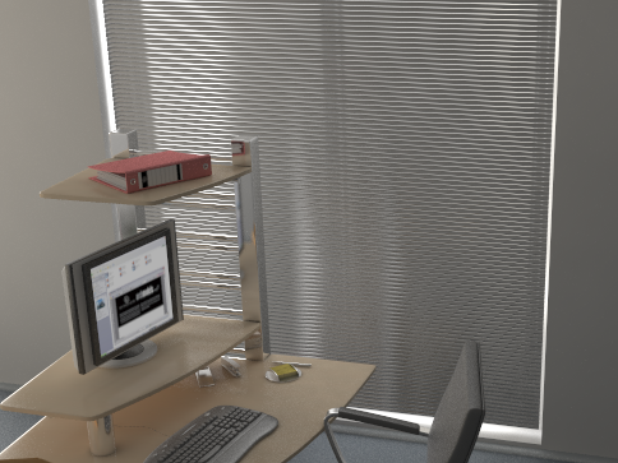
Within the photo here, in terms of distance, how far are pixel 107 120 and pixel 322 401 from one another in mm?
1934

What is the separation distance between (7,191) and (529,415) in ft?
8.60

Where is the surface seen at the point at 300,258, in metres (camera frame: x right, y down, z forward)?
(-0.04, 0.12, 5.08)

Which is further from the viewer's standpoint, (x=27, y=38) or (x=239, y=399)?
(x=27, y=38)

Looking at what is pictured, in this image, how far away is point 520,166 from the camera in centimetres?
461

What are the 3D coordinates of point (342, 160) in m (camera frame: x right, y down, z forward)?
(0.15, -0.30, 4.87)

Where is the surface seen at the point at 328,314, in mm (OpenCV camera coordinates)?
(90, 376, 5122)

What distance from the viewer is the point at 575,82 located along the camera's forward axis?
14.3 feet

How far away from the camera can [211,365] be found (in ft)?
13.8

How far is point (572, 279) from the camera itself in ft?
15.1

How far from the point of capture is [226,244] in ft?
17.0

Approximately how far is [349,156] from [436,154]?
382 mm

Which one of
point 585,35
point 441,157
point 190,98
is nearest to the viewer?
point 585,35

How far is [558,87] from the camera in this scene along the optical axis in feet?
14.4

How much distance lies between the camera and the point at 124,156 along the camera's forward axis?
4.15m

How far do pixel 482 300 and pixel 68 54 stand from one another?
209cm

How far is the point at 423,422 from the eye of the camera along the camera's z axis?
5.13 meters

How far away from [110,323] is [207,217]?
4.90ft

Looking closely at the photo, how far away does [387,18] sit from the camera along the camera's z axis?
4618 millimetres

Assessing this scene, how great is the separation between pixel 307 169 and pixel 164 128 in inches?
26.8

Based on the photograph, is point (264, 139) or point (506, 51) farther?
point (264, 139)

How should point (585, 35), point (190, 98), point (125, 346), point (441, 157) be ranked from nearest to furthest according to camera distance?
point (125, 346) → point (585, 35) → point (441, 157) → point (190, 98)

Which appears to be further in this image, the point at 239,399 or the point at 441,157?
the point at 441,157
